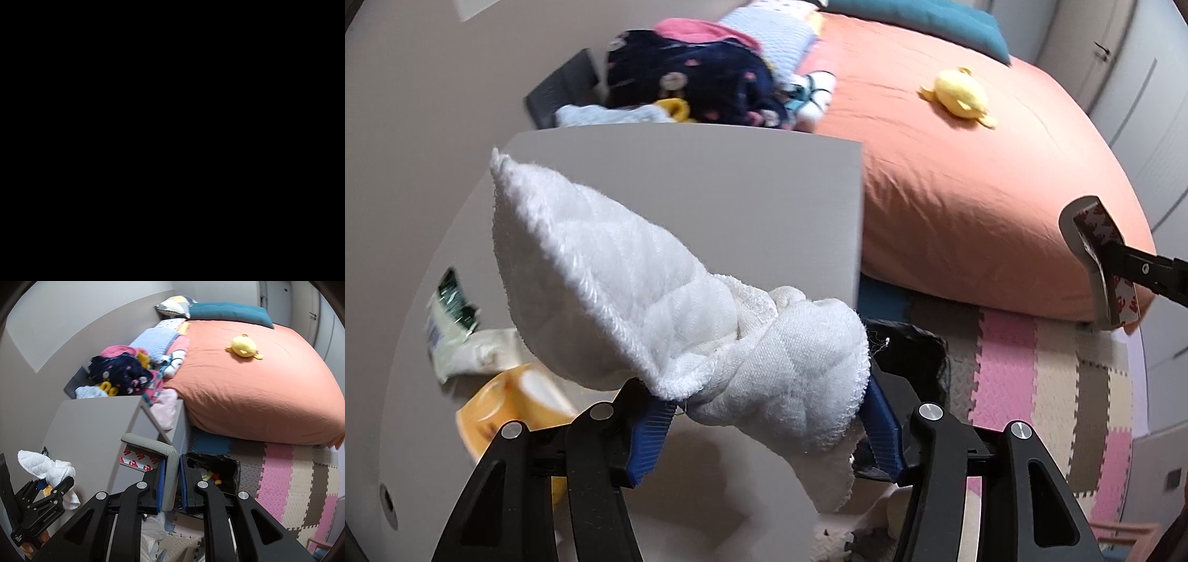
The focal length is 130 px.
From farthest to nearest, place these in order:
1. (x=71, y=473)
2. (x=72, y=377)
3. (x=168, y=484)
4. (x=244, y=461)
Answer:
(x=244, y=461)
(x=72, y=377)
(x=71, y=473)
(x=168, y=484)

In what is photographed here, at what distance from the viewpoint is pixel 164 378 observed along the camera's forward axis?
2.458 ft

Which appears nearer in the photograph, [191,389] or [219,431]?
[191,389]

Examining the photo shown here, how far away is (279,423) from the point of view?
0.611 meters

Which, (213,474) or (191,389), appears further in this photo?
(213,474)

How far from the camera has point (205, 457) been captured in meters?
0.743

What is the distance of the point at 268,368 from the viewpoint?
63.8cm

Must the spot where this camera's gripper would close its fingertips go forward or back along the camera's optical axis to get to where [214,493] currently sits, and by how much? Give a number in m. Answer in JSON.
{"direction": "back", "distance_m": 0.060}

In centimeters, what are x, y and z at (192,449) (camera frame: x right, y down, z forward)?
(15.5, 17.7, 101.7)

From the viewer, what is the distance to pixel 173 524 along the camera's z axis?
0.758 m

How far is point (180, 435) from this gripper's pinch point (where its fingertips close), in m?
0.606

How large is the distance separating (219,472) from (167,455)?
83.0 centimetres

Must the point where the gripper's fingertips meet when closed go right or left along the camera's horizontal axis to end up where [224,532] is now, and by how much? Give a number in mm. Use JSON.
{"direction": "right", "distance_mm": 22}

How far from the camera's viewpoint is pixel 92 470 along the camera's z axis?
26.2 cm

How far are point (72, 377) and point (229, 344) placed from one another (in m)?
1.092

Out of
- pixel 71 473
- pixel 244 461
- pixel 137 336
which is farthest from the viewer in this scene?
pixel 137 336

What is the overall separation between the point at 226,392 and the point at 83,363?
0.809 metres

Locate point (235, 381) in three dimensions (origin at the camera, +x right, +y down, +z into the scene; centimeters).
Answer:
(35.0, -24.8, 64.7)

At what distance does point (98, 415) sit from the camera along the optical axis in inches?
13.60

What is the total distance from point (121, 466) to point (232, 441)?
886mm

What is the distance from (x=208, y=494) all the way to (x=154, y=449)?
0.062 m

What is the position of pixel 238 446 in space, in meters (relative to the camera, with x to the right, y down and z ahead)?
(0.504, 0.152, 0.917)

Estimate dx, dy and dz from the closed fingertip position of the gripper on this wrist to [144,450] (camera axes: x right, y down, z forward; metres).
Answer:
(-0.027, -0.014, -0.007)

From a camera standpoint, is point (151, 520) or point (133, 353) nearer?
point (133, 353)

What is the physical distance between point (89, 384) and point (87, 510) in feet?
2.545

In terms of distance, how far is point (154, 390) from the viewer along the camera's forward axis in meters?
0.649

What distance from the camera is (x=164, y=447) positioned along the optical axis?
11.3 cm
